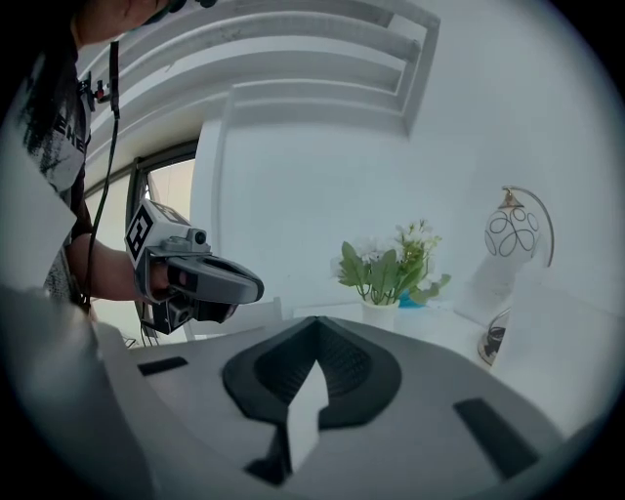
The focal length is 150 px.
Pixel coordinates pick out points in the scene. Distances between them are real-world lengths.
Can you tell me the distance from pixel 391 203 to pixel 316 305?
0.558 meters

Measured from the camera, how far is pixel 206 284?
12.9 cm

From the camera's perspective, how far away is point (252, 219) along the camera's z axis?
0.566m

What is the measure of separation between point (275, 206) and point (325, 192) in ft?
0.690

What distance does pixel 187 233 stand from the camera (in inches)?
6.63

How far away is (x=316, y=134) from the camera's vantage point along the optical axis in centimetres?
57.2

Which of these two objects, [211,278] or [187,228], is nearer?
[211,278]

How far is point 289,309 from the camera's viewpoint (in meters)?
0.594

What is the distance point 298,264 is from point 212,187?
18.77 inches

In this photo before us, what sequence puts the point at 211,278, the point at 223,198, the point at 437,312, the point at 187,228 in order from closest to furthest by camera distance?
the point at 211,278 < the point at 187,228 < the point at 437,312 < the point at 223,198

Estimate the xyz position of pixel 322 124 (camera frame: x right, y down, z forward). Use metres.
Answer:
(0.033, -0.565, 0.572)

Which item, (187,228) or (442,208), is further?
(442,208)

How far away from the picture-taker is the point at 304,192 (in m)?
0.579

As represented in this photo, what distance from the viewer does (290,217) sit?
579 mm

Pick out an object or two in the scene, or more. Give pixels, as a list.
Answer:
- flowers [392,264]

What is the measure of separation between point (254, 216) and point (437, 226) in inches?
30.14

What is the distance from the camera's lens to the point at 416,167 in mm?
616

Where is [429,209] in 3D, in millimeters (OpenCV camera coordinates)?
(525, -170, 575)
